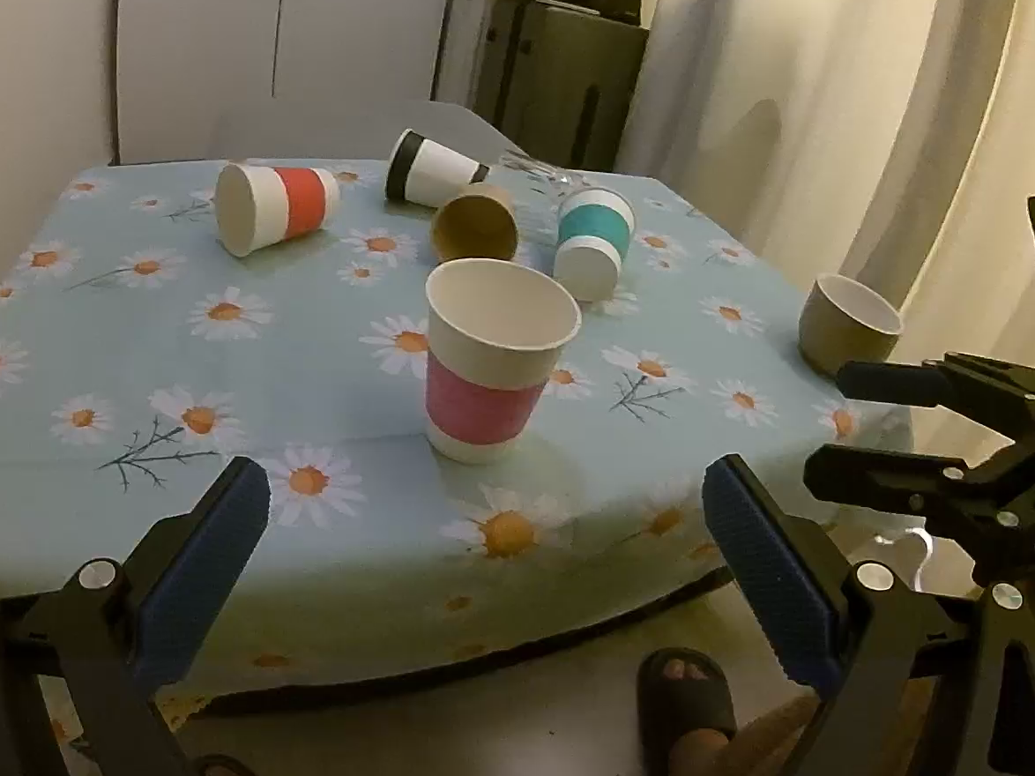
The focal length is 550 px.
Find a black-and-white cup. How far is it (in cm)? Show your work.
Position in the image: (430, 168)
Edge pixels: (418, 206), (447, 147)
Span in the image = √((447 - 418)² + (206 - 147)²) = 66 px
Actual span ≈ 6.4 cm
Depth = focal length · actual span / span in the image = 550 · 6.4 / 66 = 53.3 cm
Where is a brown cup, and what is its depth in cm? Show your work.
Position in the image: (476, 226)
Edge pixels: (431, 223), (515, 221)
Span in the image = √((515 - 431)² + (223 - 221)²) = 84 px
Actual span ≈ 6.7 cm
Depth = focal length · actual span / span in the image = 550 · 6.7 / 84 = 43.9 cm
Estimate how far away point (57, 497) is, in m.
0.20
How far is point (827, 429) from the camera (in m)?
0.36
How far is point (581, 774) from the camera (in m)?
0.44
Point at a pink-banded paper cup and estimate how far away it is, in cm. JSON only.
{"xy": [492, 361], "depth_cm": 23.6}
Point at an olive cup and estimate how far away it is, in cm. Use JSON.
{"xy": [846, 325], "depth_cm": 39.0}
